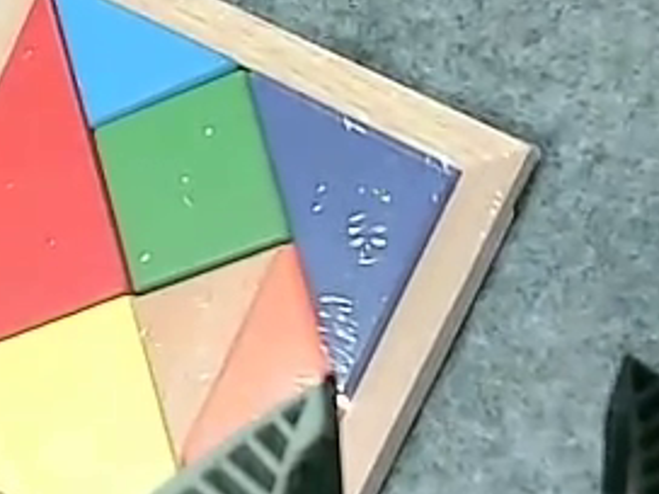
<question>Using depth, how far is the surface at (580, 429) from the surface at (100, 76)?</question>
<answer>Roughly 11.6 centimeters in a straight line.</answer>
<question>is the camera less than 15 centimeters away from the surface at (100, 76)</question>
<answer>no</answer>
<question>Work out how far the surface at (301, 274) is from the camera's viewpoint.</question>
<answer>I'd estimate 20.7 centimeters.</answer>
<question>From where this photo was taken, how far away is the surface at (78, 168)?</question>
<answer>Depth: 22.4 centimeters.</answer>
<question>In three-dimensional space, how far apart are the surface at (408, 262) and the surface at (323, 270)?</question>
<answer>approx 1.7 centimeters</answer>
<question>I'd like the distance from the camera to the surface at (580, 429).</question>
<answer>I'd say 19.4 centimeters.</answer>
